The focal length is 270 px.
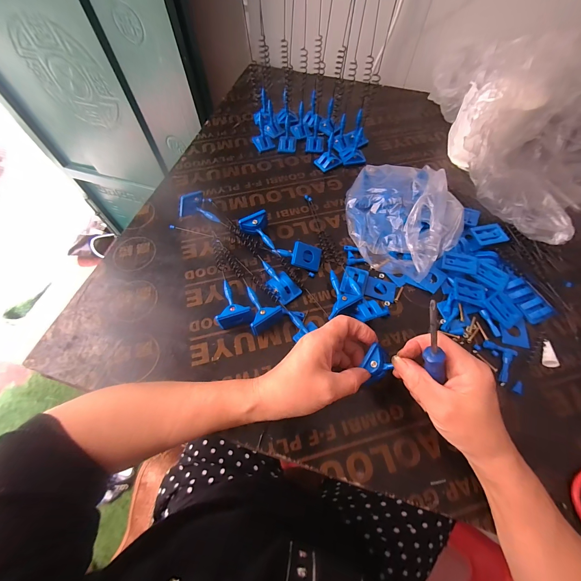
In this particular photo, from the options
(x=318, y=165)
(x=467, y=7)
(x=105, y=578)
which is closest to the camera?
(x=105, y=578)

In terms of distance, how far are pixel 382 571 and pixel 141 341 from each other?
486 millimetres

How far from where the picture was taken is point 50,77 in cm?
73.2

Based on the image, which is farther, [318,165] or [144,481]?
[144,481]

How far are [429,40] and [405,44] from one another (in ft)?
0.19

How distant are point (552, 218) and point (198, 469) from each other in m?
0.67

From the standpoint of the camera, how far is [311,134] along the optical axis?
54.8cm

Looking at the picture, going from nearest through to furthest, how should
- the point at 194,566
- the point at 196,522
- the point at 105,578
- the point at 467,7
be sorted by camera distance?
the point at 105,578
the point at 194,566
the point at 196,522
the point at 467,7

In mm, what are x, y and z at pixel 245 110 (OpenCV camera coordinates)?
(-101, -404, 597)

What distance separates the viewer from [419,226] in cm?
38.1

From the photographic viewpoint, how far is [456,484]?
10.85 inches

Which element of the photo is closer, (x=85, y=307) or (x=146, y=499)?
(x=85, y=307)

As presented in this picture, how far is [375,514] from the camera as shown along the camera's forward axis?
451 millimetres

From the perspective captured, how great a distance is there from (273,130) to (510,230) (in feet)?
1.51

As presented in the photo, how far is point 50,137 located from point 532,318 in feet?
4.92

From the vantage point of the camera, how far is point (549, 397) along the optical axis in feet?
1.02

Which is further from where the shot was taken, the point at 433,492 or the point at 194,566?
the point at 433,492

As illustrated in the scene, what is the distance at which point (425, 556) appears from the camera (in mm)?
422

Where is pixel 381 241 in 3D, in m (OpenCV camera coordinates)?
(0.133, -0.072, 0.391)

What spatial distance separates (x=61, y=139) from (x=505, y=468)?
149.7cm

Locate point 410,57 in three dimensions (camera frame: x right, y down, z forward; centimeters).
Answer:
(27.7, -53.5, 61.3)

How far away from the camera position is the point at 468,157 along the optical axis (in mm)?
466

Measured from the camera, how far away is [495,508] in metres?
0.24
